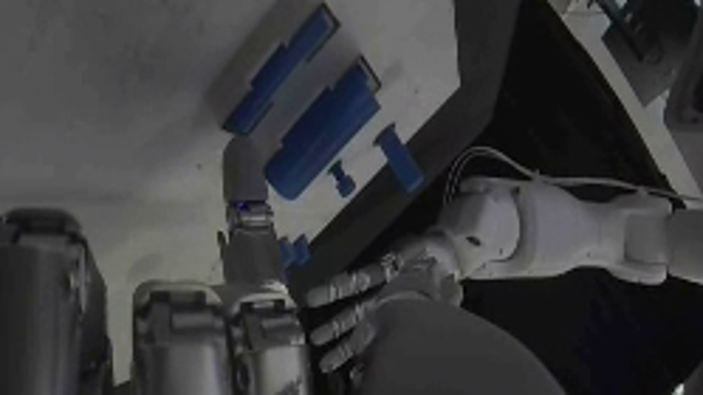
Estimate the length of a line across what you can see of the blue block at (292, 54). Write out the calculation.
Physical span ≈ 5.8 cm
Edge pixels: (230, 130), (329, 10)
Apparent span = √((329 - 230)² + (130 - 10)²) = 156 px
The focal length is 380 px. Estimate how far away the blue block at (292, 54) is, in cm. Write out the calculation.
Distance = focal length × physical span / apparent span = 380 × 5.8 / 156 = 14.1 cm
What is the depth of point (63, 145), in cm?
11.2
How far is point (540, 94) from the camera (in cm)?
112.1
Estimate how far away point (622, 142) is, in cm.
107.0
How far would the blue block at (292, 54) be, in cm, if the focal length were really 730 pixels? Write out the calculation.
Distance = focal length × physical span / apparent span = 730 × 5.8 / 156 = 27.1 cm
